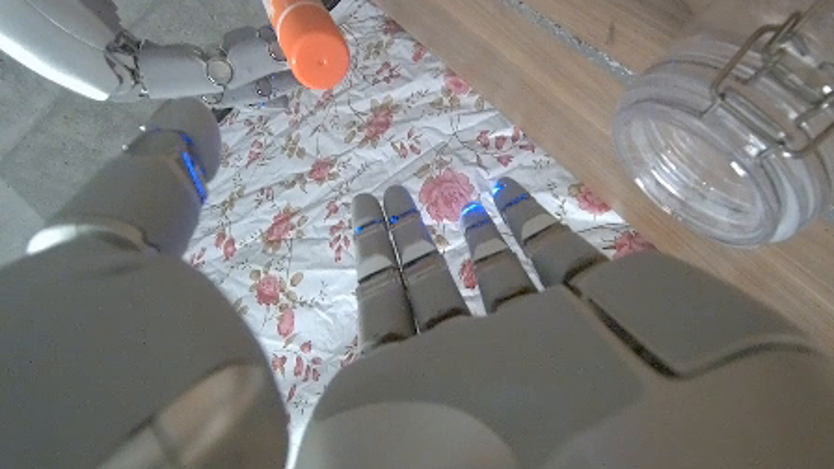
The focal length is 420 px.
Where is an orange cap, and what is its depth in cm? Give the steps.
Location: (311, 40)
Endpoints: (288, 59), (339, 33)
Apparent size = √((339 − 288)² + (59 − 33)²) = 57 px
Real size ≈ 2.4 cm
Depth = focal length × real size ÷ apparent size = 420 × 2.4 ÷ 57 = 17.7 cm
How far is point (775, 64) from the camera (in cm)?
11.9
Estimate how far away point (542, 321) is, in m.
0.066
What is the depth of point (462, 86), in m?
0.681
